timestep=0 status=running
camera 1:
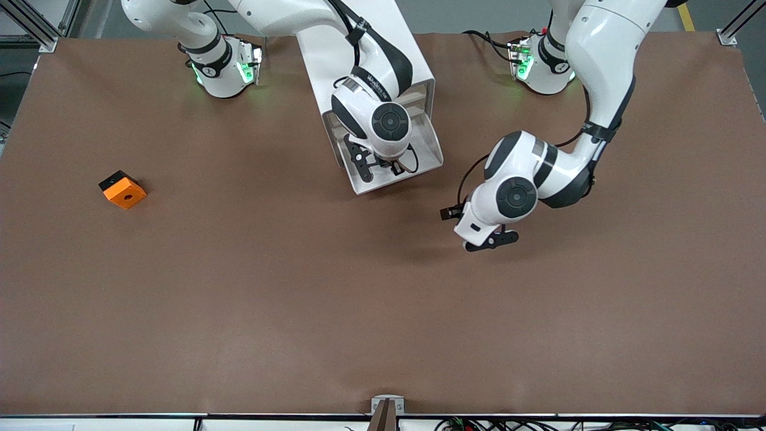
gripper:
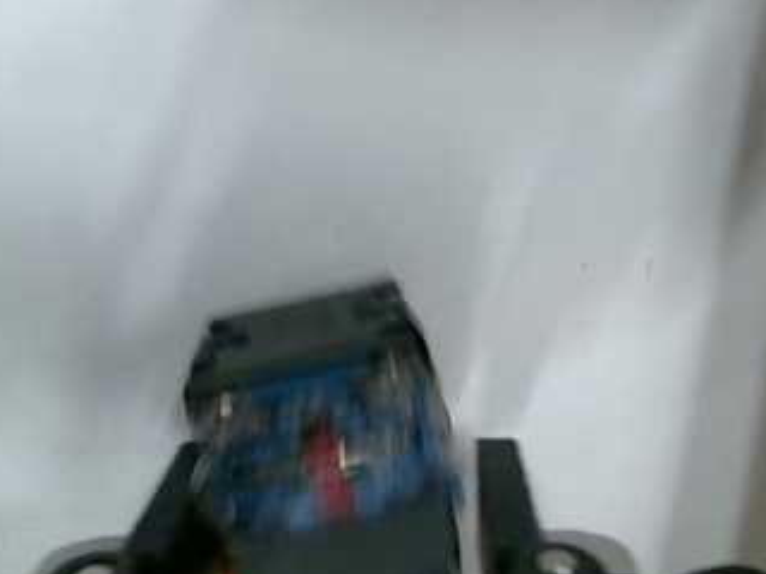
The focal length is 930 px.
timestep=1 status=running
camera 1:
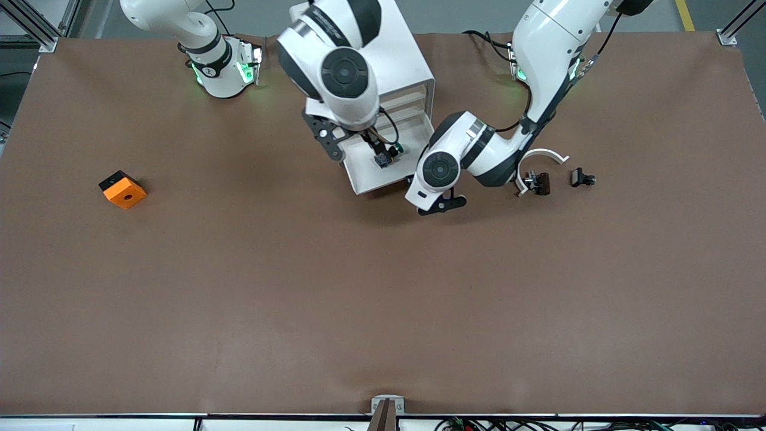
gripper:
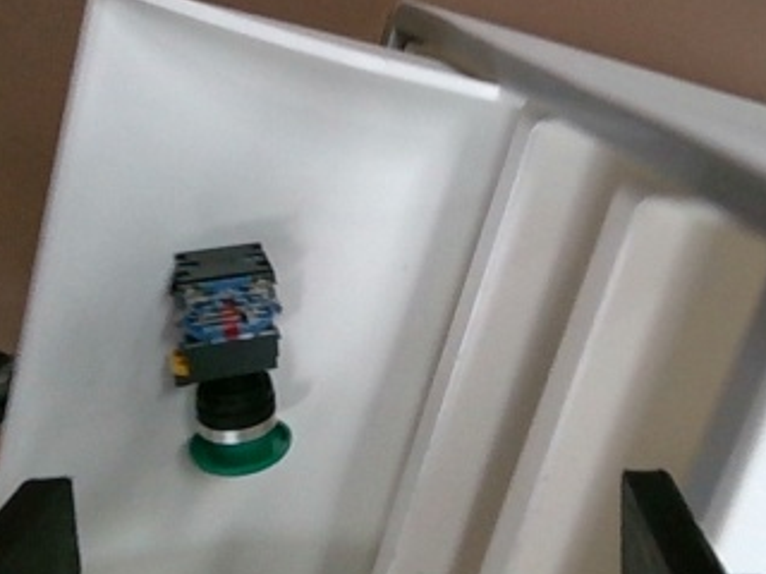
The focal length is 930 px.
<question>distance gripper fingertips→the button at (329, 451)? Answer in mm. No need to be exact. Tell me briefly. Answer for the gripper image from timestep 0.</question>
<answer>It's 11 millimetres.</answer>
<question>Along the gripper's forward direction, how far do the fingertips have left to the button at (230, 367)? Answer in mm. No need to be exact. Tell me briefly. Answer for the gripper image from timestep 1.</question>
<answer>156 millimetres or so.</answer>
